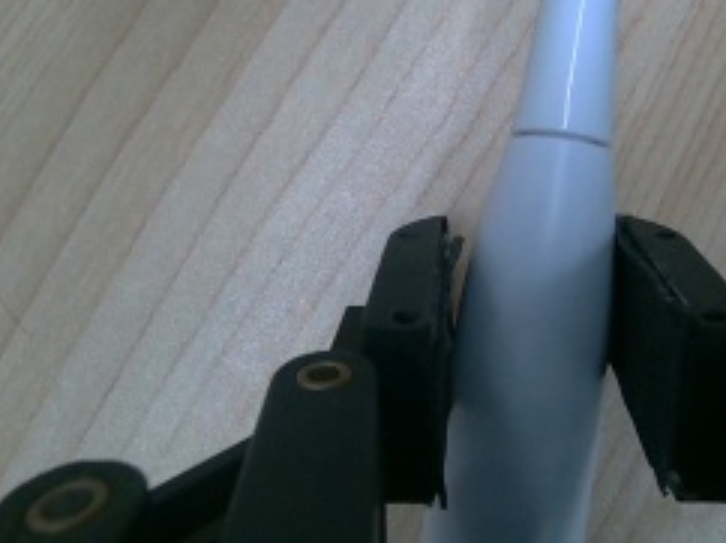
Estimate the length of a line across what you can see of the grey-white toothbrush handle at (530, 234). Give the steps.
True size ≈ 1.8 cm
Edges: (482, 227), (610, 248)
Size in pixels = √((610 − 482)² + (248 − 227)²) = 130 px
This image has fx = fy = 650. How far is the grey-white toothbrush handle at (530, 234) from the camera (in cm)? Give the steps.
Depth = focal length × true size ÷ size in pixels = 650 × 1.8 ÷ 130 = 9.0 cm
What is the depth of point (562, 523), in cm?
8.8
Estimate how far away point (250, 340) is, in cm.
11.5
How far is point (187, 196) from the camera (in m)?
0.12
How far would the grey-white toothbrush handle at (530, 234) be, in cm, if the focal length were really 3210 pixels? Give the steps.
Depth = focal length × true size ÷ size in pixels = 3210 × 1.8 ÷ 130 = 44.4 cm
